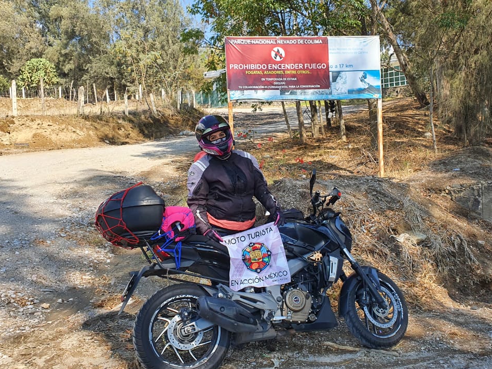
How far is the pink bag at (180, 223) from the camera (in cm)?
371.3
